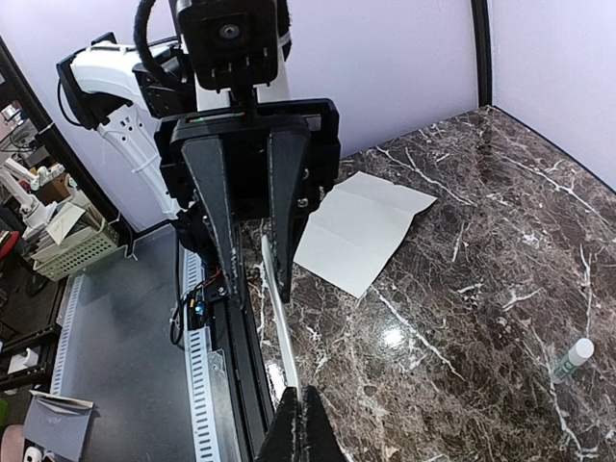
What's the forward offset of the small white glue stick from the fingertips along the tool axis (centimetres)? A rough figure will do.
12 centimeters
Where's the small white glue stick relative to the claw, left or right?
right
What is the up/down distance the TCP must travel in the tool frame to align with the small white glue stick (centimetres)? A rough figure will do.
down 16 centimeters
